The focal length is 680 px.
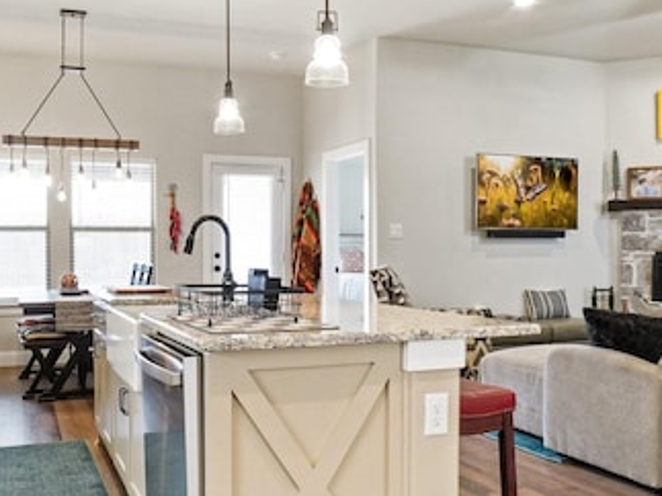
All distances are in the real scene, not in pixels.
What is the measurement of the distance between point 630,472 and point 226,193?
479 cm

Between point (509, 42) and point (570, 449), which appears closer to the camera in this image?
point (570, 449)

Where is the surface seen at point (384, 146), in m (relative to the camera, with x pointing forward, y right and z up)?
(6.30, 0.45, 0.91)

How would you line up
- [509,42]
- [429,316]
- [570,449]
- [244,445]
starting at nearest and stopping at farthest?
[244,445]
[429,316]
[570,449]
[509,42]

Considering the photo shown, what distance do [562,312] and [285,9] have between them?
3.92 metres

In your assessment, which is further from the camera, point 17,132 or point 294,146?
point 294,146

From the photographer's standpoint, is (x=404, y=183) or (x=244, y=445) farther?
(x=404, y=183)

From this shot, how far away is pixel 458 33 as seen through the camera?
630 centimetres

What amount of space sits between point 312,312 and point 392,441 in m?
0.61

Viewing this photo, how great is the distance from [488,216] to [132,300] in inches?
167

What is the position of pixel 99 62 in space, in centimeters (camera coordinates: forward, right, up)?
(656, -230, 184)

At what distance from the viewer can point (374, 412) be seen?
2092mm

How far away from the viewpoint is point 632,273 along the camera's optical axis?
24.5 ft

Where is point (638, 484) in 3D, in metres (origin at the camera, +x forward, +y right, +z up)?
(3.57, 1.49, -1.17)

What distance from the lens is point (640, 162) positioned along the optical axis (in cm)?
736

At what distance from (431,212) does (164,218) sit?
2651 mm

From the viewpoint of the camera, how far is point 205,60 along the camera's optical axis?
666cm

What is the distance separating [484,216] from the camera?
6717 millimetres

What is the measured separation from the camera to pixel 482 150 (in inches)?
267

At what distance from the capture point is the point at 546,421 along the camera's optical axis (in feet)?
13.2

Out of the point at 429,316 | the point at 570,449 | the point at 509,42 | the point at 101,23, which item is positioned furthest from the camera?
the point at 509,42

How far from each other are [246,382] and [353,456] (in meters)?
0.42

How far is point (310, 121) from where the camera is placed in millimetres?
7423
